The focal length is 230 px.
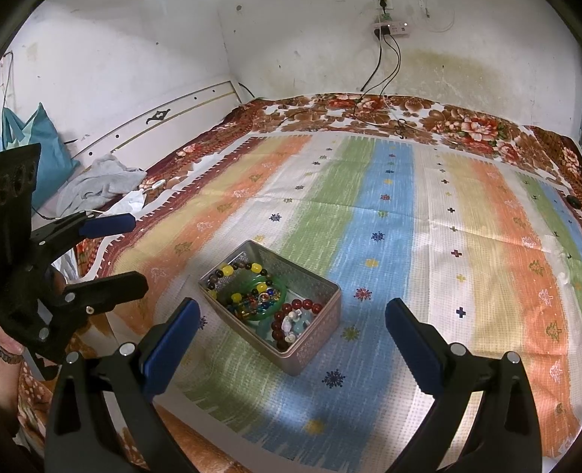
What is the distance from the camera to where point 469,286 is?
0.251 m

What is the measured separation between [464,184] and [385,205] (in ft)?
0.822

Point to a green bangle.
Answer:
(273, 295)

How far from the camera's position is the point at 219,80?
1.110 metres

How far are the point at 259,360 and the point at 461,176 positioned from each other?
61.0 centimetres

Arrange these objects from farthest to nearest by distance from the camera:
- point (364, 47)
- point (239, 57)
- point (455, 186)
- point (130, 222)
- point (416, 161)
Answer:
point (239, 57) → point (364, 47) → point (416, 161) → point (455, 186) → point (130, 222)

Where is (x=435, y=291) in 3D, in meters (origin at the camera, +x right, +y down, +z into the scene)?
(0.194, 0.074, 0.260)

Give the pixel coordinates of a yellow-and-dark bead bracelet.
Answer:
(234,274)

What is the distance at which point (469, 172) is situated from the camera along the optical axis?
0.477 meters

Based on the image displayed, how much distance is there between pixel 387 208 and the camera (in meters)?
0.406

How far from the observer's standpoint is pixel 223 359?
0.798 ft

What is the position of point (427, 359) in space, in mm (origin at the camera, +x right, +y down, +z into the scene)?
(49, 44, 63)

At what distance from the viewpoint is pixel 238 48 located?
1.048 m

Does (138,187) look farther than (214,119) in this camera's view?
No

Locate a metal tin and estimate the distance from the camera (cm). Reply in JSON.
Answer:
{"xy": [320, 325], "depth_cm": 20.5}

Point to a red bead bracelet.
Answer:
(296, 303)

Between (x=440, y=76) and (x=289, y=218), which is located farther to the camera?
(x=440, y=76)

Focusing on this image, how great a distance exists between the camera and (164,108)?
0.884 meters

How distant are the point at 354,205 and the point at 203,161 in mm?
577

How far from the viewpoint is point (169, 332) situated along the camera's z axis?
0.077m

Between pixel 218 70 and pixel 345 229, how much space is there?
1332 millimetres

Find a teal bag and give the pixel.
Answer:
(36,138)
